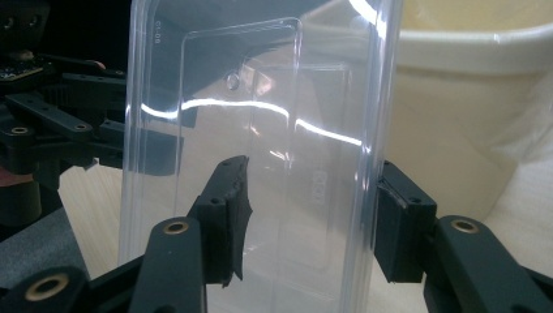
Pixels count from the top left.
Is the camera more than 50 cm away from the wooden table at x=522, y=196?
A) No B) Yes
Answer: A
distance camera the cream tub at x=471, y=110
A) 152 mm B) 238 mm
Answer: A
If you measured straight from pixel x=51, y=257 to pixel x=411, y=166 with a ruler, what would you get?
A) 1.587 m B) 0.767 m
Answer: A
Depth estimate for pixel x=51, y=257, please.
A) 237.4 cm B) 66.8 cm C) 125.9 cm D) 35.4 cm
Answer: C
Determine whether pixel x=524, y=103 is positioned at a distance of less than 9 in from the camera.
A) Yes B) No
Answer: A
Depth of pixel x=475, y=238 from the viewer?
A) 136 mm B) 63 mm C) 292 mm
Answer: B
